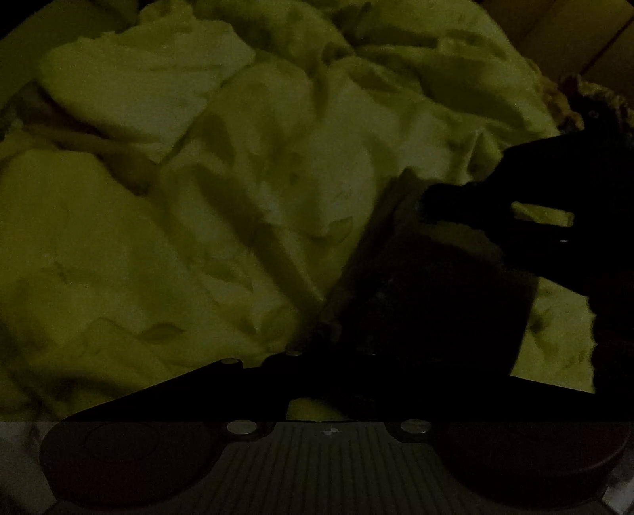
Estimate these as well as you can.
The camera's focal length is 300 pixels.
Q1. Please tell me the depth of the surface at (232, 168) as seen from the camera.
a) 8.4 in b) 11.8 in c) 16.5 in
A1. a

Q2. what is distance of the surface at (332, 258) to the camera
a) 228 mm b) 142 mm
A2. a

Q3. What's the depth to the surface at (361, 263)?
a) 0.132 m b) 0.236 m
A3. b

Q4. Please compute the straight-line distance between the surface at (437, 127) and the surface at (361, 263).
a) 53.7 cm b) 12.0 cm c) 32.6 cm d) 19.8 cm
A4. d

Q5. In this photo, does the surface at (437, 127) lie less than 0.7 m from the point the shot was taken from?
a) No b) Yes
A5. b

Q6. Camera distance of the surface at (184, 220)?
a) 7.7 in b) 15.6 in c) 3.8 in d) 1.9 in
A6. a

